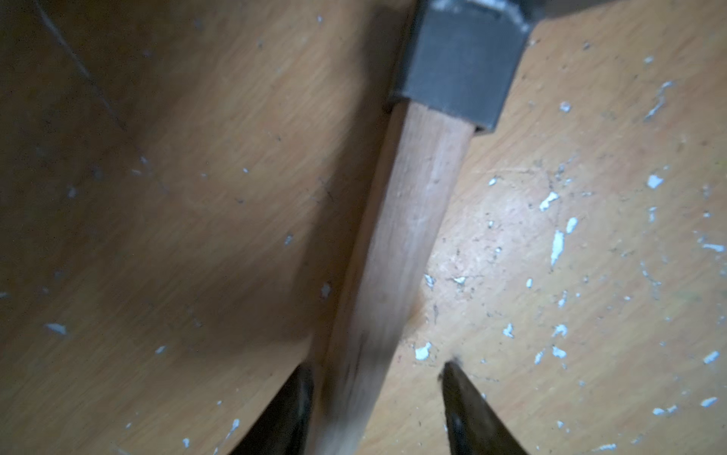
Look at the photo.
Checking: how far is point 287,393 from my camera right now? Reply in plain English.
Answer: Looks like 75 mm.
How far does point 124,414 lie from the point of view of this shot? Reply in plain English.
Answer: Maybe 115 mm.
Which is nearer to the camera, would you say: point 194,412 or point 543,105? Reply in plain English.
Answer: Point 543,105 is nearer.
Depth estimate for point 289,52, please. Reply in plain English.
Answer: It's roughly 85 mm from the lens.
Quick check: how far is point 593,138 from point 543,105? Reply in plain English.
Answer: Somewhere around 25 mm.
From this vantage point, how far off is point 86,241? Reply in plain English.
Answer: About 95 mm.
Camera distance of point 593,138? Reply in plain English.
Answer: 101 mm.
